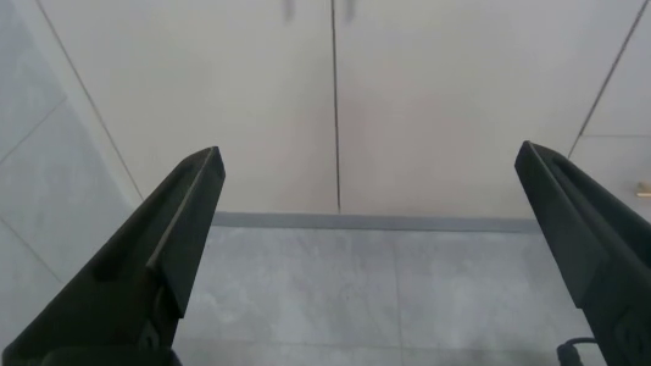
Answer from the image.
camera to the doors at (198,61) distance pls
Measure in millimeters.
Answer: Depth: 606mm.
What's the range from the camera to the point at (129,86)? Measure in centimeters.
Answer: It's roughly 64.3cm from the lens.
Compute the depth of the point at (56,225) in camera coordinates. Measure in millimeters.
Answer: The camera is 652mm from the point at (56,225).
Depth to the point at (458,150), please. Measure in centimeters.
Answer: Looks like 70.9cm.
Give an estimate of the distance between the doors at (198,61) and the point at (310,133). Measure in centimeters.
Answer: Close to 21.4cm.
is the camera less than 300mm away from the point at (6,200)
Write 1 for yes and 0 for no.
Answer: 0
